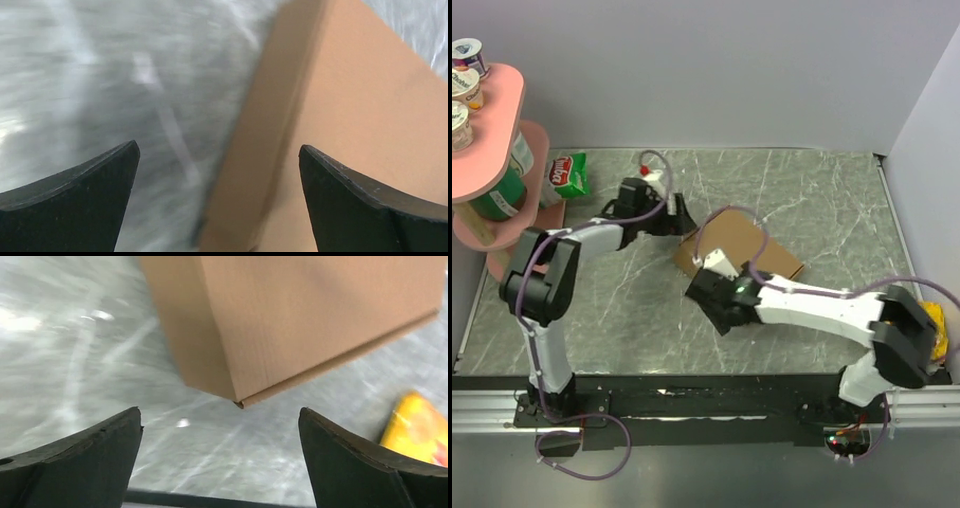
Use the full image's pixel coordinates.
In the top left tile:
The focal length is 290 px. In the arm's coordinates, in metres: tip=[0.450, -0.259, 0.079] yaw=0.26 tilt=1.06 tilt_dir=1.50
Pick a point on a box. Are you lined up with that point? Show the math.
Box: at (355, 121)
Where the gripper would land, going straight down: (177, 147)
Offset right in the image: about 0.095 m
Offset up in the image: about 0.018 m
Image right, in the arm's axes = (cos(yaw), sin(yaw)) = (cos(0.26), sin(0.26)) = (0.966, 0.257)
Image up, in the arm's axes = (-sin(yaw), cos(yaw)) = (-0.257, 0.966)
Move = offset right * image right + offset up * image up = 0.095 * (0.966, 0.257) + 0.018 * (-0.257, 0.966) = (0.087, 0.042) m
Goal = tip + move = (0.450, -0.259) + (0.087, 0.042) = (0.537, -0.217) m
Length of the move = sqrt(0.087^2 + 0.042^2) = 0.097 m
Lined up (within 0.02 m)? 0.097 >= 0.02, so no
